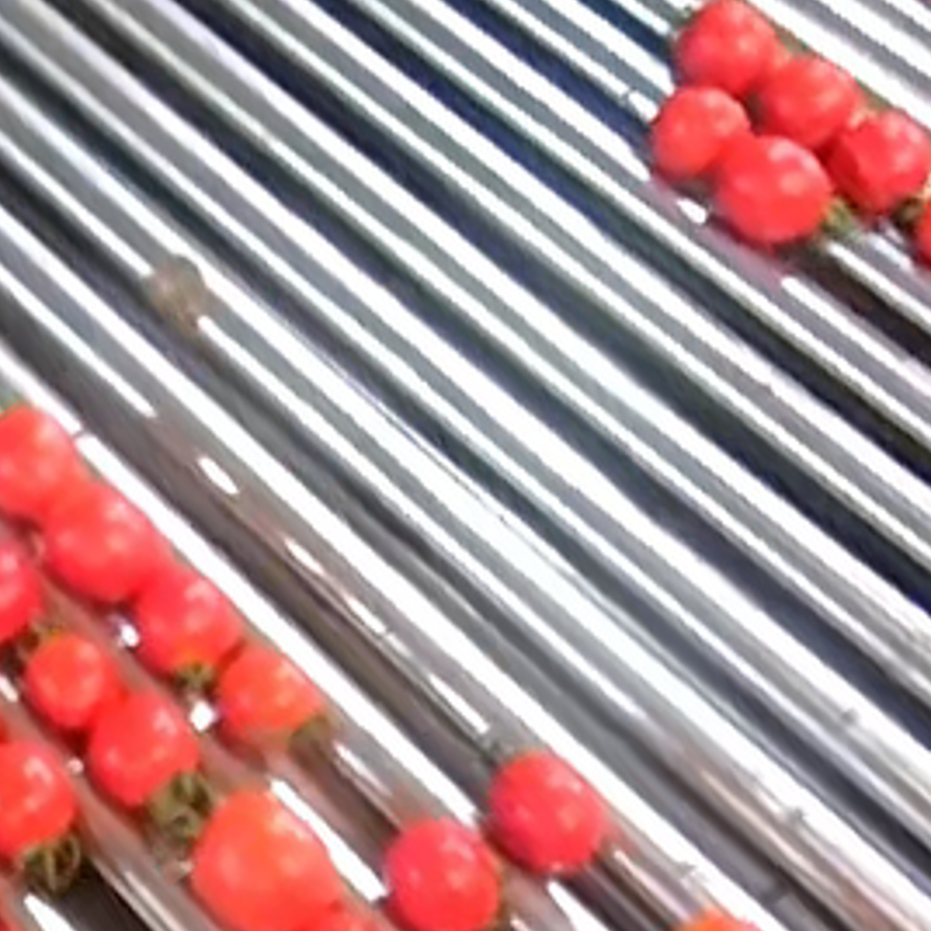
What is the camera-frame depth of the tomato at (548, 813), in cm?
49.1
